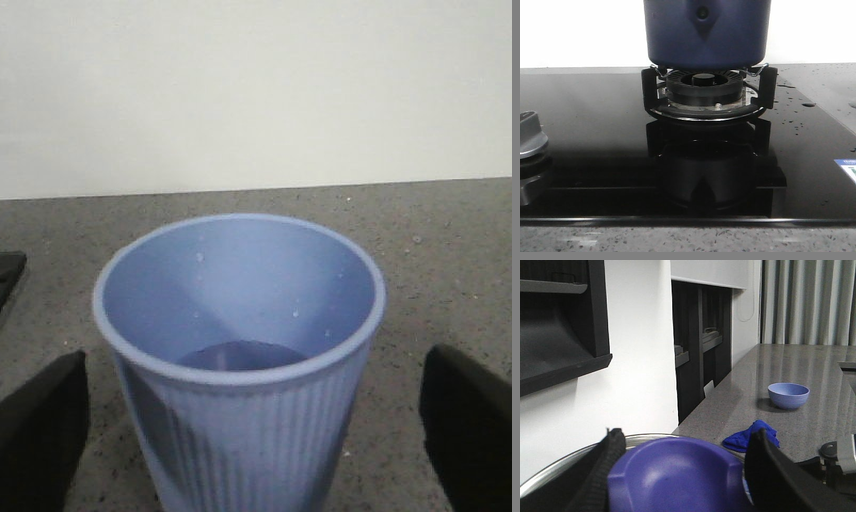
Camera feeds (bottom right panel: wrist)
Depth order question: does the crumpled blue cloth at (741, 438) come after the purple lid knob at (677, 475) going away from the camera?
yep
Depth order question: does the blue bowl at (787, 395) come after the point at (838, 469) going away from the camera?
yep
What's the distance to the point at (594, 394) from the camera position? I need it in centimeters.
About 49.6 centimeters from the camera.
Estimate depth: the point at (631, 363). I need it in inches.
Approximately 23.7 inches.
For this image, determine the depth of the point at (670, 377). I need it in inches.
31.8 inches.
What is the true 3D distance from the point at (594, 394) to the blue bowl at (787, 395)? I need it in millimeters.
Approximately 699 millimeters.
